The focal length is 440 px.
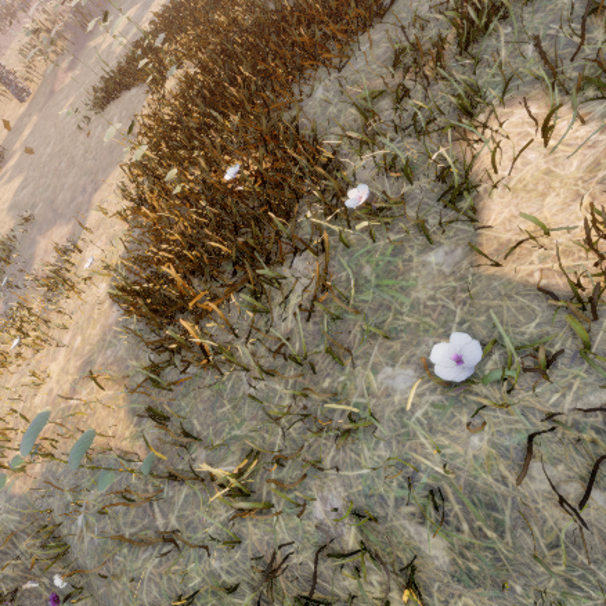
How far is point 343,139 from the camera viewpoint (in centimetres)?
439

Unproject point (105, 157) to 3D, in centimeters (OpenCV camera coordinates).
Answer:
(-451, -336, 1012)

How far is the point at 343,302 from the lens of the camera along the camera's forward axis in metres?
3.35

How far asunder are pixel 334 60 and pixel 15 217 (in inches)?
448

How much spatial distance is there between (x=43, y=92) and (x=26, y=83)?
300 centimetres

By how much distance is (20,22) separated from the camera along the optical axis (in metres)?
26.9

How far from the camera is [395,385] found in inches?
108

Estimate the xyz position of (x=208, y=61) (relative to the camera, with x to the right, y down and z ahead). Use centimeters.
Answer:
(-158, -406, 733)

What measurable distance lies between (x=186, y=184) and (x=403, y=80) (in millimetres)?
3042

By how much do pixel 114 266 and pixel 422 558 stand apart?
5463 millimetres

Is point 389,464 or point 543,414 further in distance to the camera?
point 389,464

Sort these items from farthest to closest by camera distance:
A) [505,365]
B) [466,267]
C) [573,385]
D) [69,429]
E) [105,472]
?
[69,429] → [105,472] → [466,267] → [505,365] → [573,385]

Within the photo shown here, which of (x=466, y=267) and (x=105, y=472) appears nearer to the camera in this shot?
(x=466, y=267)

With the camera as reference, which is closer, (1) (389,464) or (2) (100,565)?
(1) (389,464)

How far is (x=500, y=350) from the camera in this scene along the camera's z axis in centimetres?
243

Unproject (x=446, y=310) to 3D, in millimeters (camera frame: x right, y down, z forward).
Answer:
(909, 44, 2791)

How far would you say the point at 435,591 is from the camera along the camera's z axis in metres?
2.79

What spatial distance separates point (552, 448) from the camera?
224cm

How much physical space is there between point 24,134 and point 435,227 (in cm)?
2194

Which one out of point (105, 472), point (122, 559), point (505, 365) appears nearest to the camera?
point (505, 365)

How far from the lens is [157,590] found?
310 cm

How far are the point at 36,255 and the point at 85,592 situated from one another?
821 cm

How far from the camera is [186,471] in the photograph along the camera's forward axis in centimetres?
327
